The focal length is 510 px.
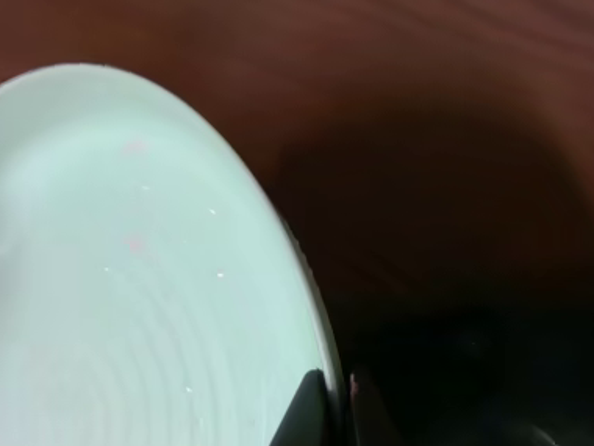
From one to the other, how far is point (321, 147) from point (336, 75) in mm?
46

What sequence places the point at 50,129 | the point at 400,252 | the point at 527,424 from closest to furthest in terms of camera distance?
1. the point at 50,129
2. the point at 527,424
3. the point at 400,252

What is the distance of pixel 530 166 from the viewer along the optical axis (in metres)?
0.232

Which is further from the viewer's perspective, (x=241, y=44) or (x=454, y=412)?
(x=241, y=44)

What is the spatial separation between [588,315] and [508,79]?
0.122m

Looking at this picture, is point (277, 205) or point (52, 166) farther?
point (277, 205)

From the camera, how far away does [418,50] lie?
10.91 inches

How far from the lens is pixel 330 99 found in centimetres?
29.0

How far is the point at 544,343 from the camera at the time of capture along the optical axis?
0.202m

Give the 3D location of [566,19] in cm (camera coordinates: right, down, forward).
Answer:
(13.7, -10.3, 24.8)

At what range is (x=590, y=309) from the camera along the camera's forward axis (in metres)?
0.202

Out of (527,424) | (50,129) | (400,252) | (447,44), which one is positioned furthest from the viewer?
(447,44)

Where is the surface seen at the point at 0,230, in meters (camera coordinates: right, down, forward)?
(-0.090, 0.002, 0.160)

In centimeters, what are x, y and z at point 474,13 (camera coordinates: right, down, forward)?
(9.7, -11.5, 27.1)

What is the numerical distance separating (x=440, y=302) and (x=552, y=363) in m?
0.052

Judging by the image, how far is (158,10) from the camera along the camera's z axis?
1.234ft

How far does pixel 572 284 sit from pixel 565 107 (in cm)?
8.6

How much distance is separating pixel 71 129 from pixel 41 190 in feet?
0.072

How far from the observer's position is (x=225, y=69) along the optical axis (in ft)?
1.080

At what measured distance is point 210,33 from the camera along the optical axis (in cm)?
34.6

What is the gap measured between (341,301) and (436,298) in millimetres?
46

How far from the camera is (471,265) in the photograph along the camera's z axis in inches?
8.96

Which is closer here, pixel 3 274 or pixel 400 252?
pixel 3 274
